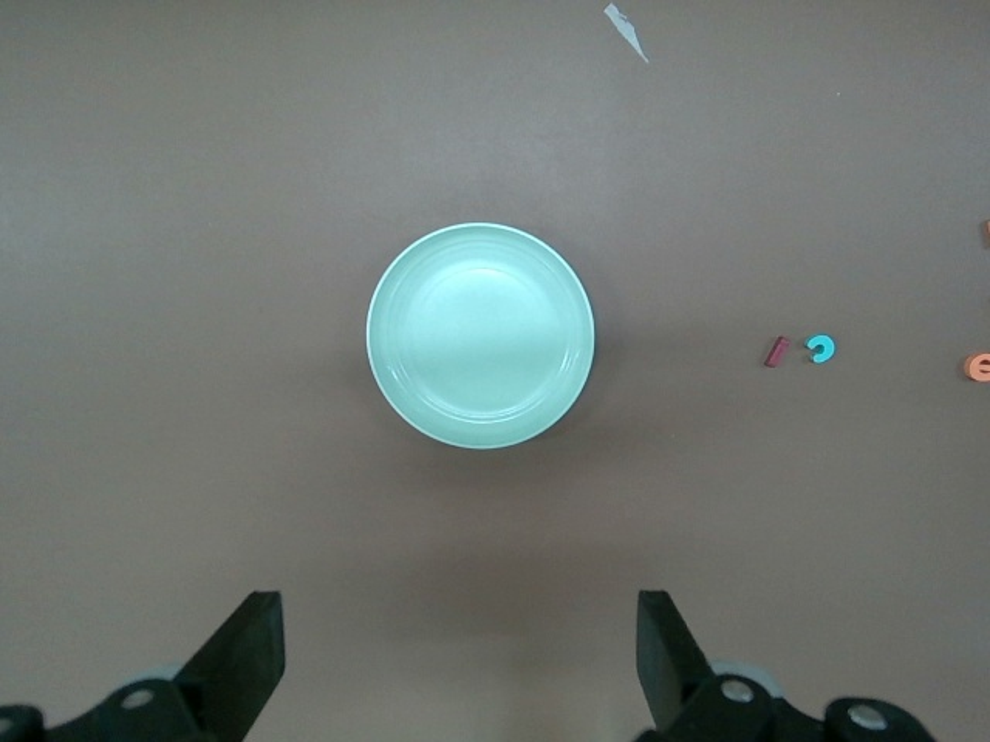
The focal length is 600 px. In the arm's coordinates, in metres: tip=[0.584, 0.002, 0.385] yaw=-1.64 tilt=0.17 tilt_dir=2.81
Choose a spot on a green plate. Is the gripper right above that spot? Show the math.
Green plate: at (481, 336)
Where the gripper would land: (506, 338)
Error right in the image ≈ -0.022 m
Error up in the image ≈ 0.002 m
Image right, in the arm's axes = (cos(yaw), sin(yaw)) = (cos(-1.64), sin(-1.64)) = (-0.069, -0.998)
Image up, in the arm's axes = (-sin(yaw), cos(yaw)) = (0.998, -0.069)
Move = error right × image right + error up × image up = -0.022 × (-0.069, -0.998) + 0.002 × (0.998, -0.069) = (0.004, 0.022) m
Target = tip + move = (0.584, 0.002) + (0.004, 0.022) = (0.588, 0.024) m
Length of the move = √(0.004² + 0.022²) = 0.022 m
Lined up (within 0.02 m)? 0.022 ≥ 0.02, so no
